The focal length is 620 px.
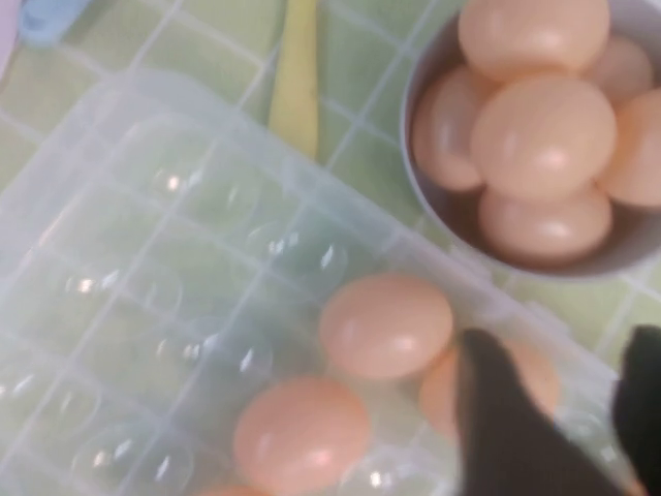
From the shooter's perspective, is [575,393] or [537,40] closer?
[537,40]

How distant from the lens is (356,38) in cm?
27.8

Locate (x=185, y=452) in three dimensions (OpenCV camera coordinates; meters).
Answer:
(-0.058, 0.083, 0.265)

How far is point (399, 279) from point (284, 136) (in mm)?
83

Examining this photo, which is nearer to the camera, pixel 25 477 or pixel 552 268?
pixel 552 268

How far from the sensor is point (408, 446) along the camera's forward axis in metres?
0.27

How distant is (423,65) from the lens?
233mm

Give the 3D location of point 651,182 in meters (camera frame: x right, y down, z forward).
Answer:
(0.113, -0.025, 0.217)

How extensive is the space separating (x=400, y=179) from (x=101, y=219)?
13.0cm

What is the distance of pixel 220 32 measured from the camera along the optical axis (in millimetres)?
277

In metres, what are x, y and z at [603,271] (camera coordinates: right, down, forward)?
(0.102, 0.006, 0.228)

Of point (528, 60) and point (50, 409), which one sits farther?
point (50, 409)

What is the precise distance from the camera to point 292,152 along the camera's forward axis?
27.2cm

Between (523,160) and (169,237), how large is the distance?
0.15 m

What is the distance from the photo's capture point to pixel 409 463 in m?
0.27

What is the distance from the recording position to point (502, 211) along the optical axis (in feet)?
0.79

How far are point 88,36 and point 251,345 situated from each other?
153mm

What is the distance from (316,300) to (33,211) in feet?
0.42

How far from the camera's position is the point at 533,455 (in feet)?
0.23

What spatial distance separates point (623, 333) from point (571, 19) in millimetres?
138

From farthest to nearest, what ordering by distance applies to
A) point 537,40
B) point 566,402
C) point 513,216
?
point 566,402, point 513,216, point 537,40

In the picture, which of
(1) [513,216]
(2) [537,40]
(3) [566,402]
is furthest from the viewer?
(3) [566,402]

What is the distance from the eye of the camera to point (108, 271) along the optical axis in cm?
26.8
